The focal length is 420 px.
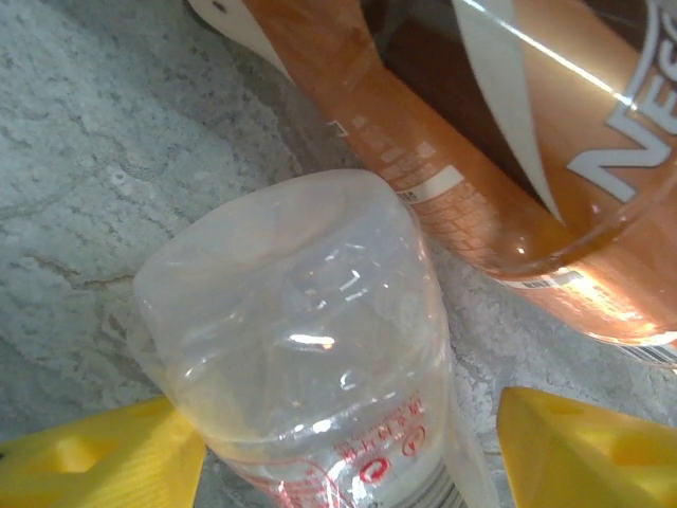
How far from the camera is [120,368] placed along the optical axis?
0.10 meters

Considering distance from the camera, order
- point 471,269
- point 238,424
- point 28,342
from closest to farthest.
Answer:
1. point 238,424
2. point 28,342
3. point 471,269

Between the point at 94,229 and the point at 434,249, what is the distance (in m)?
0.09

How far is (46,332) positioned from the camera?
9.4 cm

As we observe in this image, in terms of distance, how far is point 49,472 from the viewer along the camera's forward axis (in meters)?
0.06

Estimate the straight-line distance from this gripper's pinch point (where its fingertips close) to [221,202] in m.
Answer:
0.06

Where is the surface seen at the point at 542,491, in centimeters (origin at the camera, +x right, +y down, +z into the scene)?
(3.5, 4.2, 7.3)

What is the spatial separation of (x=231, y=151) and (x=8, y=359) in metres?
0.07

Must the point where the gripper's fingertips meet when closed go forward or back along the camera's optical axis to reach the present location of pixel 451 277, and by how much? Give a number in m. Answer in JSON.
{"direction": "forward", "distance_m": 0.038}

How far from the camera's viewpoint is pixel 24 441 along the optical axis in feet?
0.22

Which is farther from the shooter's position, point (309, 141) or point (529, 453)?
point (309, 141)

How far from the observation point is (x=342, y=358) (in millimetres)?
75

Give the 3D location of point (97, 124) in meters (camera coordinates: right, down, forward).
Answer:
(-0.050, -0.027, 0.084)

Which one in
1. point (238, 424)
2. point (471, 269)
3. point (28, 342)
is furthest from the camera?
point (471, 269)

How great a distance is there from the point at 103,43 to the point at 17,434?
92 millimetres

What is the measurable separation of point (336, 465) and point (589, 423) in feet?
0.15

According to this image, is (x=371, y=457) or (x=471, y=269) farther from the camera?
(x=471, y=269)

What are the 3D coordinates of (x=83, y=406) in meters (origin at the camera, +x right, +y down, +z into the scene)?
(-0.065, 0.038, 0.103)

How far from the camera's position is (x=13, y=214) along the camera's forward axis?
0.276 ft

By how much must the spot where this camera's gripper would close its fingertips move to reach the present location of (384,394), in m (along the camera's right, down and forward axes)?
(0.006, -0.009, -0.016)

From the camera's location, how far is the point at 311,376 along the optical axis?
0.242 feet

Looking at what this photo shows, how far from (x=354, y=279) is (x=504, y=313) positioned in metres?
0.09

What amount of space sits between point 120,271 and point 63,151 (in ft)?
0.09

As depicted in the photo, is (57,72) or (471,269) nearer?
(57,72)

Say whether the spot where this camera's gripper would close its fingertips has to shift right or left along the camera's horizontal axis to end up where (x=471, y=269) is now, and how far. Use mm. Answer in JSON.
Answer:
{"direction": "right", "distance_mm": 40}

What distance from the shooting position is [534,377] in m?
0.16

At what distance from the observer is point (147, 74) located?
0.277 ft
